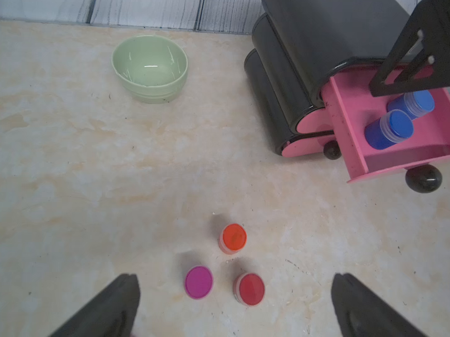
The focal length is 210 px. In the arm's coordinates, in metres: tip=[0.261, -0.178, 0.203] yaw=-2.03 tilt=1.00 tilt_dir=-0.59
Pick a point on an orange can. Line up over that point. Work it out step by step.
Orange can: pixel (233, 236)
Where the gripper would land: (197, 283)
Offset right in the picture ≈ 0.040 m
Offset up in the picture ≈ 0.048 m
Picture right, in the arm's axes = (cos(yaw), sin(yaw)) = (cos(-2.03), sin(-2.03)) = (-0.443, -0.896)
Picture up, in the arm's axes = (-sin(yaw), cos(yaw)) = (0.896, -0.443)
Move = offset right × picture right + offset up × picture up = 0.040 × (-0.443, -0.896) + 0.048 × (0.896, -0.443) = (0.025, -0.057) m
Target = tip + move = (0.261, -0.178) + (0.025, -0.057) = (0.286, -0.235) m
Distance to move = √(0.025² + (-0.057)²) = 0.062 m
Lined up to begin with (within 0.02 m)? 0.062 ≥ 0.02, so no
